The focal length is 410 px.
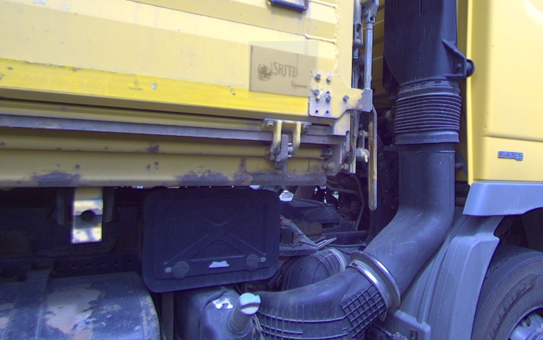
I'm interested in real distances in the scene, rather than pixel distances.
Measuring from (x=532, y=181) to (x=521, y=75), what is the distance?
0.44m

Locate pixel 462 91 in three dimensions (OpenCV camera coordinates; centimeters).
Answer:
(73, -29, 149)

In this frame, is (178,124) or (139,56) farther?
(139,56)

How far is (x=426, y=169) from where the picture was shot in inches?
61.1

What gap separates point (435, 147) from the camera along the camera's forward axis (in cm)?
153

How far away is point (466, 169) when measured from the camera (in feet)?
5.00

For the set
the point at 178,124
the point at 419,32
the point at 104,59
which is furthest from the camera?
the point at 419,32

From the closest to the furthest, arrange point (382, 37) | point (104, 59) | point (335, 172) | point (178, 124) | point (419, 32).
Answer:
1. point (178, 124)
2. point (104, 59)
3. point (419, 32)
4. point (382, 37)
5. point (335, 172)

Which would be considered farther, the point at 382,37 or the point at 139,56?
the point at 382,37

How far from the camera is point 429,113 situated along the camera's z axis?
1.63 meters

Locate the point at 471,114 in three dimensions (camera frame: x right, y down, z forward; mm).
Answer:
(812, -217, 1579)

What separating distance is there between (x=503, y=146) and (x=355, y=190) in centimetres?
95

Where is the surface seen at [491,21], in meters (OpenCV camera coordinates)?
(0.85, -0.55, 1.49)

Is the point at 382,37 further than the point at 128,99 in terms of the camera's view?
Yes

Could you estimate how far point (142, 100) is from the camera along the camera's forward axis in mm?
1328

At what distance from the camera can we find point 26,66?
1.18 meters

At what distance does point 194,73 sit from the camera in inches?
41.9

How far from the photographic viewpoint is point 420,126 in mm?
1533

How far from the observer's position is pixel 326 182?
110 inches

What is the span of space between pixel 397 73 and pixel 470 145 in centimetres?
42

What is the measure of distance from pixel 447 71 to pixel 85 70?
1238 mm

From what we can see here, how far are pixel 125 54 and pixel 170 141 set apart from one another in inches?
15.9

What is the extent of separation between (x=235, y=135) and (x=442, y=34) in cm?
96
